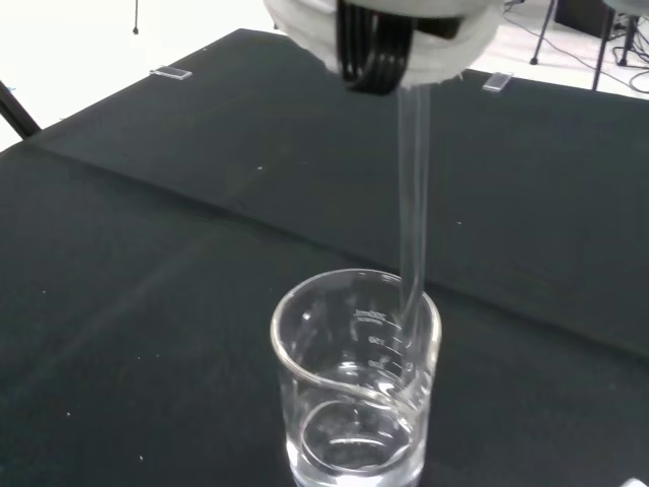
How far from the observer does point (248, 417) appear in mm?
331

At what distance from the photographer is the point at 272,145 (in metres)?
0.559

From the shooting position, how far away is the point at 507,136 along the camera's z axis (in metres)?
0.557

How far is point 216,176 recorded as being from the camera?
1.715 feet

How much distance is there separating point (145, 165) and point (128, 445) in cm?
28.3

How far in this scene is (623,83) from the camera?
2.418 meters

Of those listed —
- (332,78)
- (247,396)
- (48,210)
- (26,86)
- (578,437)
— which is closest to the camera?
(578,437)

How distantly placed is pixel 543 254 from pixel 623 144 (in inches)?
7.04

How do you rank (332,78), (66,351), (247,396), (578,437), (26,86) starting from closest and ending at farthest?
(578,437) → (247,396) → (66,351) → (332,78) → (26,86)

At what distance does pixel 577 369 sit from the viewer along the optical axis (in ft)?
1.146

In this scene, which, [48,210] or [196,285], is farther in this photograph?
[48,210]

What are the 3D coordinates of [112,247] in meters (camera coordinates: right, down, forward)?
(-0.156, 0.002, 0.451)

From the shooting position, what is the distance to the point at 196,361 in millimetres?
363

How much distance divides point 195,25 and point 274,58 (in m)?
2.485

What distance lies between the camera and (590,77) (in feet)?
7.897

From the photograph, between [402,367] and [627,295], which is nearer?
[402,367]

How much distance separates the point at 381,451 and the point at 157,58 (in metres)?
2.683

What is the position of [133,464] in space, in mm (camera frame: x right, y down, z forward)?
(-97, 110, 312)

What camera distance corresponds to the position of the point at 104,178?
526mm

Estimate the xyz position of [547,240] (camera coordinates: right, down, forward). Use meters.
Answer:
(0.155, -0.003, 0.440)

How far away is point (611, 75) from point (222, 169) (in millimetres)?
2375

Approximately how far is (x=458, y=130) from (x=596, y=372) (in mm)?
285

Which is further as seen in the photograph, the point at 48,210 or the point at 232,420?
the point at 48,210
